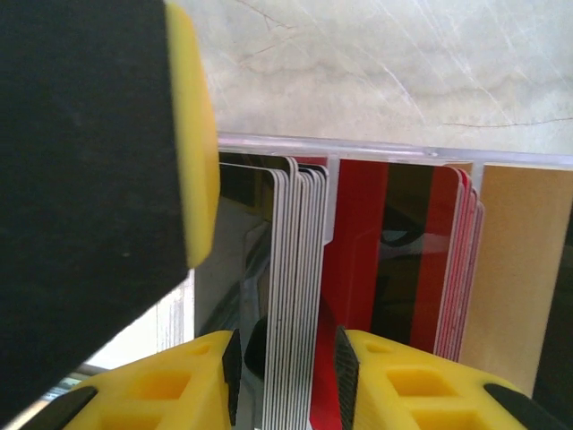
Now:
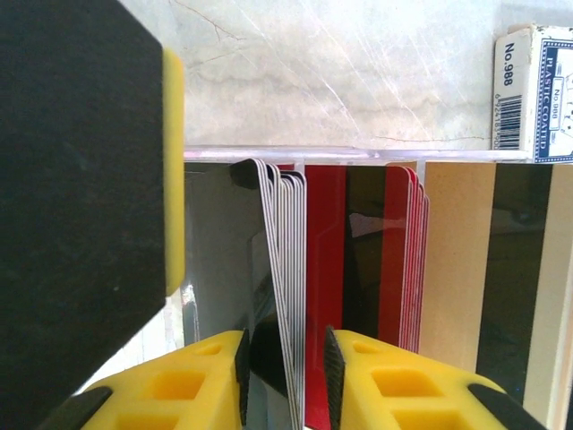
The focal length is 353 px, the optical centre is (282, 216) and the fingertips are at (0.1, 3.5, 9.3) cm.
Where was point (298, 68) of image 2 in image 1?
[353, 53]
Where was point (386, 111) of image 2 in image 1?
[456, 94]
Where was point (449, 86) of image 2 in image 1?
[538, 59]
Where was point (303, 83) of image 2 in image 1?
[358, 69]
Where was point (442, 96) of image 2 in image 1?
[528, 71]
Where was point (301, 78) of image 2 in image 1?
[356, 63]
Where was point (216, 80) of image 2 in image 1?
[266, 72]
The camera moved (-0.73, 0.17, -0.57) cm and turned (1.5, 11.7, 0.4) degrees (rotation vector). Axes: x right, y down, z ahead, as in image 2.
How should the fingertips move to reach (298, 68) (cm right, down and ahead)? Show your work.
Same point in image 1: (353, 53)
Lens distortion: small
Without the rotation = (353, 53) rotated by (-1.5, -11.7, -0.4) degrees = (279, 67)
Disparity in x = 279 − 298 = -19 px
Pixels from centre = 279 − 282 = -3 px
Depth = (focal length × move right − pixels from centre × move ahead) / disparity = (353 × (-0.73) − (-3) × (-0.57)) / (-19) = (-257.69 − 1.71) / (-19) = -259.4 / (-19) = 13.7 cm
Right of the camera = (x − centre x) × depth / focal length = (298 − 282) × 13.7 / 353 = 0.6 cm
Down from the camera = (y − centre y) × depth / focal length = (68 − 216) × 13.7 / 353 = -5.7 cm
Offset = (right, down, depth) − fingertips = (0.6, -5.7, 13.7) − (0.1, 3.5, 9.3) = (0.5, -9.2, 4.4) cm
Between the fingers? no
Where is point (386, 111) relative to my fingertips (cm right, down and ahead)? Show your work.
Same point in image 1: (456, 94)
Lens distortion: small
Without the rotation = (456, 94) rotated by (-1.5, -11.7, -0.4) degrees = (372, 112)
Disparity in x = 372 − 386 = -14 px
Pixels from centre = 372 − 282 = 90 px
Depth = (focal length × move right − pixels from centre × move ahead) / disparity = (353 × (-0.73) − 90 × (-0.57)) / (-14) = (-257.69 − (-51.3)) / (-14) = -206.39 / (-14) = 14.7 cm
Right of the camera = (x − centre x) × depth / focal length = (386 − 282) × 14.7 / 353 = 4.3 cm
Down from the camera = (y − centre y) × depth / focal length = (111 − 216) × 14.7 / 353 = -4.4 cm
Offset = (right, down, depth) − fingertips = (4.3, -4.4, 14.7) − (0.1, 3.5, 9.3) = (4.2, -7.9, 5.4) cm
Between the fingers? no
